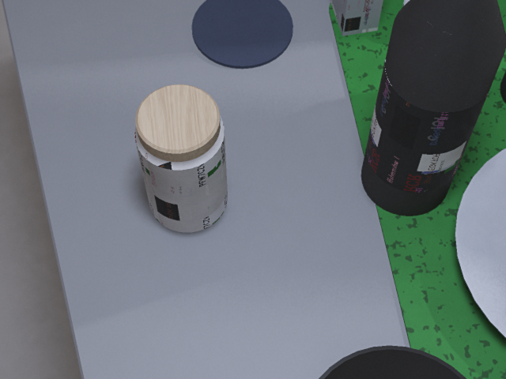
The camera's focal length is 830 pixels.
- I need to know if the surface at (194, 122) is closer than 80cm to the camera. (yes/no)
= yes
- I need to know if the jar near (183, 157) is closer than 30cm to the camera. (yes/no)
= no
- I need to know if the surface at (494, 69) is closer than 70cm to the camera. (yes/no)
= yes
